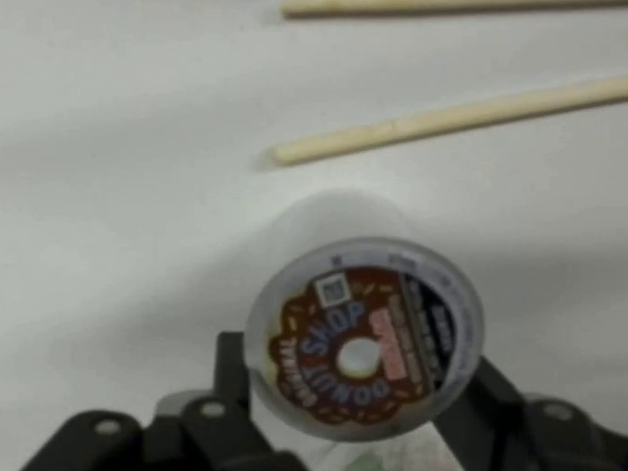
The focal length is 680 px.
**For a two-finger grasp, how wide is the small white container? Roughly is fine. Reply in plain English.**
The breadth of the small white container is about 5 cm.

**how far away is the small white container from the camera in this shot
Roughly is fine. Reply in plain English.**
From the lens, the small white container is about 14 cm away.

